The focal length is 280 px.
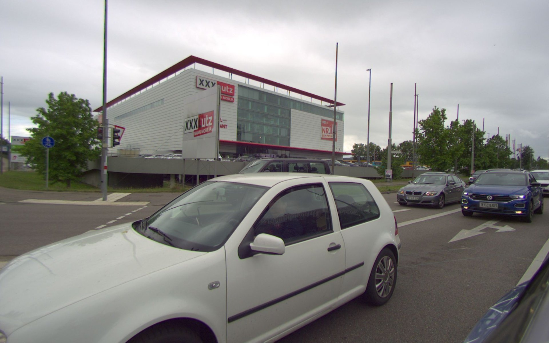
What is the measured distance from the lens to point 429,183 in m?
12.4

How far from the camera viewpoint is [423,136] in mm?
42818

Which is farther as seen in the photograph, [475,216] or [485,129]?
[485,129]

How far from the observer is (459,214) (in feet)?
32.0

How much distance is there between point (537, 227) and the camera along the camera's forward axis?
24.6ft

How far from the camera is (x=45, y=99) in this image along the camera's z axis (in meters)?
24.4

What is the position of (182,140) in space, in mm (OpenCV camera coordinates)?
(-6399, -1930, 20561)

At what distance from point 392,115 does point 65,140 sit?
30280mm

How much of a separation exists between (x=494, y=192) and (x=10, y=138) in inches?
2513

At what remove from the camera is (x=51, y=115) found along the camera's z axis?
2486 centimetres

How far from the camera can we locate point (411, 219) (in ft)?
27.9

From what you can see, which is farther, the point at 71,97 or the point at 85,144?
the point at 85,144

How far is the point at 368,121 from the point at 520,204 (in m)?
31.0

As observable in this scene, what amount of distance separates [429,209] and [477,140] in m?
50.8

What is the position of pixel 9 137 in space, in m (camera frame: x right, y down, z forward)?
(-43.52, -5.00, 47.36)

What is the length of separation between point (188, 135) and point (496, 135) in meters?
80.4

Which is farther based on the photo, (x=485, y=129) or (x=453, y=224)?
(x=485, y=129)

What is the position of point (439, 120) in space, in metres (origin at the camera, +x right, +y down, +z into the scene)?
(24.70, -6.75, 41.53)

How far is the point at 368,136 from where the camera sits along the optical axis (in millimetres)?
37941

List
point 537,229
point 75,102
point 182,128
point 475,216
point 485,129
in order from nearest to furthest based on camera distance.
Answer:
1. point 537,229
2. point 475,216
3. point 182,128
4. point 75,102
5. point 485,129

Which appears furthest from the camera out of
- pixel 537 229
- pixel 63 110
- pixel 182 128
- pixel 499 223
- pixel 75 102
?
pixel 75 102

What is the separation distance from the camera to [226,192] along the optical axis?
2.85 meters

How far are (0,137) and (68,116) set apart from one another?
1808 cm
